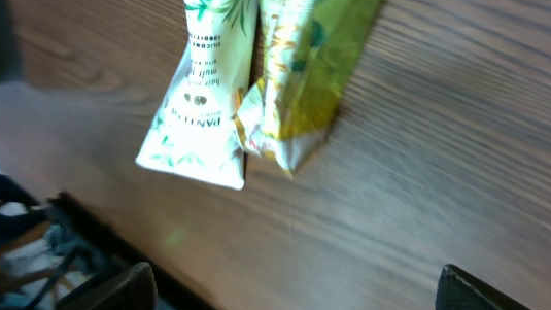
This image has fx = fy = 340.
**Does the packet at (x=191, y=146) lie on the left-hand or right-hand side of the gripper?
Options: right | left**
left

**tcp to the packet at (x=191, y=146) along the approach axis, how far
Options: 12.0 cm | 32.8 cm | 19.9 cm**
12.0 cm

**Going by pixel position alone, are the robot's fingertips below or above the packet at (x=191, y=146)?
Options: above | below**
below

